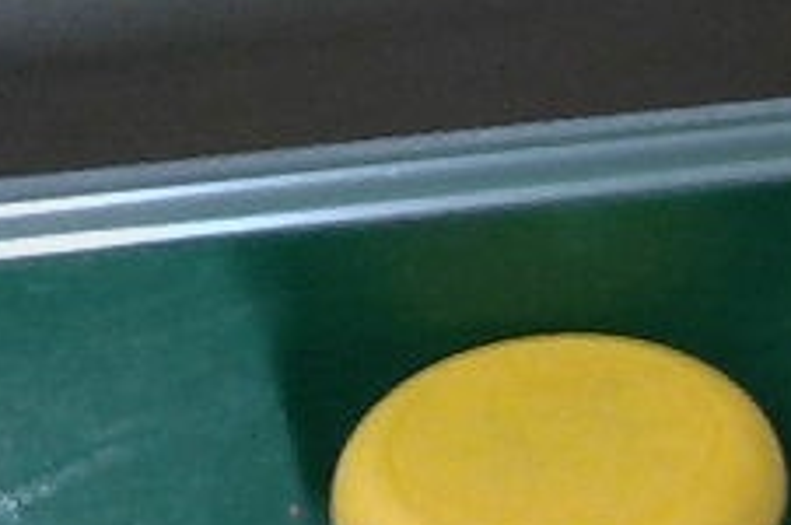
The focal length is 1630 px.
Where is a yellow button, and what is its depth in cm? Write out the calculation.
Position in the image: (554, 491)
Opposite edges: (334, 491), (785, 491)
Span in the image = 785 − 334 = 451 px
Actual span ≈ 4.1 cm
Depth = focal length × actual span ÷ span in the image = 1630 × 4.1 ÷ 451 = 14.8 cm
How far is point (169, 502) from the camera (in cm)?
16.4
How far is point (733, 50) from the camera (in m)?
0.223
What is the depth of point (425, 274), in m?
0.158
